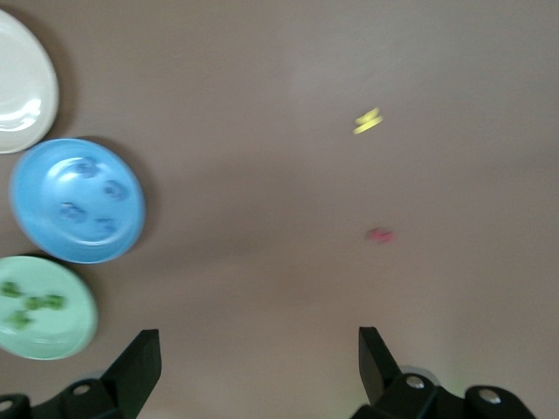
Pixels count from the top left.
For my lab report, what is the width of the blue plate near (x=52, y=175) in cm? Just the number.
20.4

Depth to the blue plate near (x=52, y=175), please. [cm] Just the number.
52.4

please estimate depth for the green plate near (x=61, y=335)
[cm] Just the number.
59.2

dist the green plate near (x=61, y=335) to the blue plate near (x=52, y=175) in cm? Just the number.
28.7

